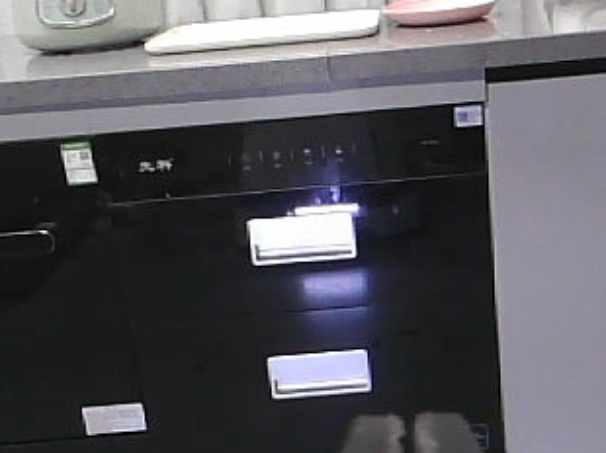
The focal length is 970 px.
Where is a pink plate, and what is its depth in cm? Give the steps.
Pixel: (438, 10)
Edges: (386, 15), (493, 6)
Size in the image = √((493 − 386)² + (15 − 6)²) = 107 px
Real size ≈ 17.8 cm
Distance = focal length × real size ÷ size in the image = 970 × 17.8 ÷ 107 = 161.4 cm
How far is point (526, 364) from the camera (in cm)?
159.4
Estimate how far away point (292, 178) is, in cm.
148.1
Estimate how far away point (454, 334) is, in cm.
157.7
